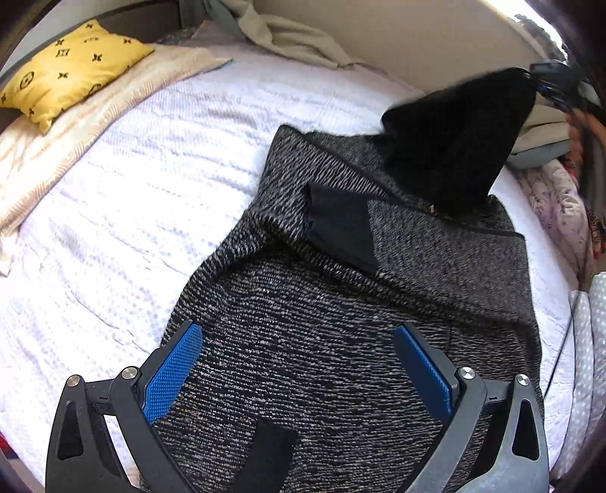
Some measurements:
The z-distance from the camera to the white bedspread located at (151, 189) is 22 centimetres.
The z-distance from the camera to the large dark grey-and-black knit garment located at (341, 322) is 18 centimetres.
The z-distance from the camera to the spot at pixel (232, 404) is 13 centimetres.
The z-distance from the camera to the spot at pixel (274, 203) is 20 centimetres.
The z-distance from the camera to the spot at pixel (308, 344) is 17 centimetres.
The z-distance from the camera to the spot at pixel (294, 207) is 21 centimetres.
